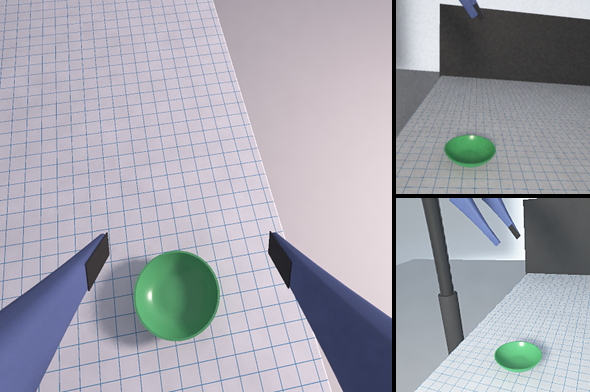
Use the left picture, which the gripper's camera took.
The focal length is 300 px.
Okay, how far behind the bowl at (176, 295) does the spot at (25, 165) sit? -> 7.8cm
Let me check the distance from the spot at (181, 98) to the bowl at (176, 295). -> 36.6cm
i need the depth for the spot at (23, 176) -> 50.9cm
